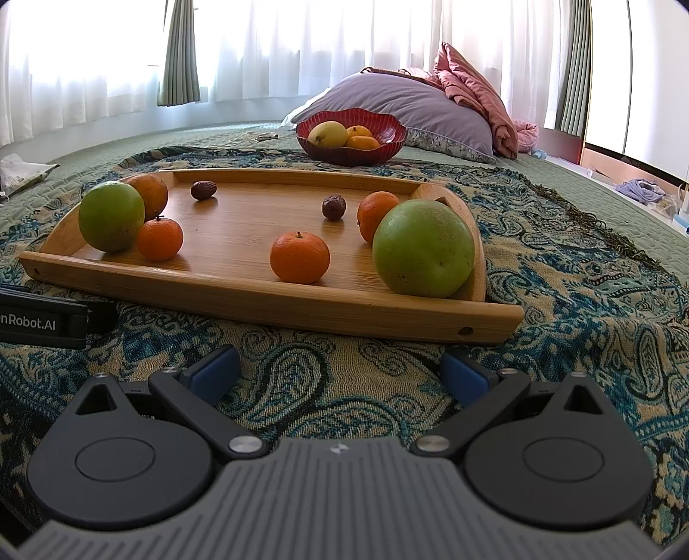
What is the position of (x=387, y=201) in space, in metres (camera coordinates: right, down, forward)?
(0.033, -0.051, 0.223)

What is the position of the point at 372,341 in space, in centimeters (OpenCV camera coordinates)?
(1.7, 3.4, 16.2)

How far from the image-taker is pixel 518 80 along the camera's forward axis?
1.268 metres

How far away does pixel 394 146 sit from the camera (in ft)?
1.775

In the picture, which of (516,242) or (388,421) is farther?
(516,242)

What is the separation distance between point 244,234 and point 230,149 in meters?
0.412

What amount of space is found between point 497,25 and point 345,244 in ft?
5.778

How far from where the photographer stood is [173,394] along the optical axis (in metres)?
0.072

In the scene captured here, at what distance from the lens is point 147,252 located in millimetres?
197

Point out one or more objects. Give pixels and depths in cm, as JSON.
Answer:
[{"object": "wooden tray", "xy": [258, 297], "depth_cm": 15.5}, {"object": "red bowl", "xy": [352, 157], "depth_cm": 52.4}, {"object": "purple pillow", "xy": [408, 107], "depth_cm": 85.7}, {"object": "green apple", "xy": [422, 247], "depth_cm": 15.1}]

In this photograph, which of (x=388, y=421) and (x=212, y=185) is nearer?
(x=388, y=421)

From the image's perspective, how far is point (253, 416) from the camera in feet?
0.387

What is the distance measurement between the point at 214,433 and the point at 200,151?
62.7cm

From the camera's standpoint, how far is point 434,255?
150 mm

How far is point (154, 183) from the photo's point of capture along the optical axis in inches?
9.66

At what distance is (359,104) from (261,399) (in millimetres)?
997

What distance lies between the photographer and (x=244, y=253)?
0.726 feet

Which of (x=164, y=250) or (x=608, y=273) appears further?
(x=608, y=273)
